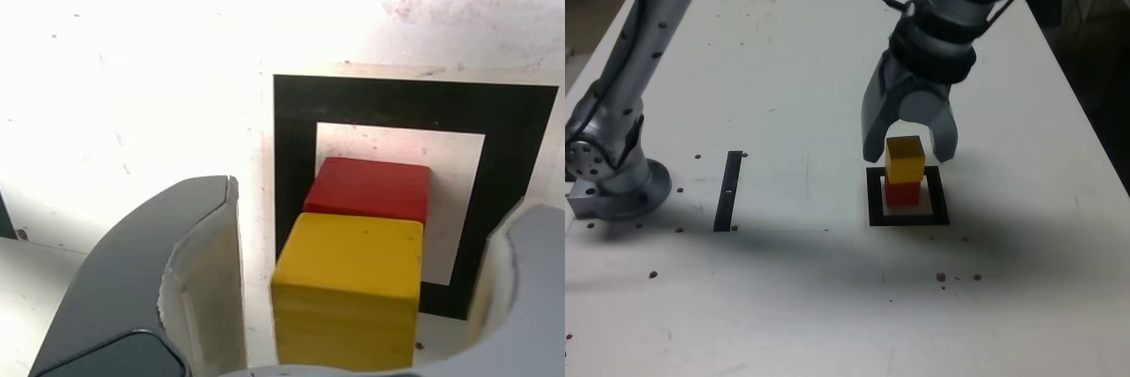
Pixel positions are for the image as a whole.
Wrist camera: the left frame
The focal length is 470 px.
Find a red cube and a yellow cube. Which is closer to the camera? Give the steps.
Red cube: at (370, 188), depth ≈ 16.8 cm
Yellow cube: at (349, 283), depth ≈ 12.7 cm
Compare the depths: 12.7 < 16.8
Closer: yellow cube
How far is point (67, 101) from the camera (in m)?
0.23
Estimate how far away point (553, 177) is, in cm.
16.7
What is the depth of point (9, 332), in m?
0.36
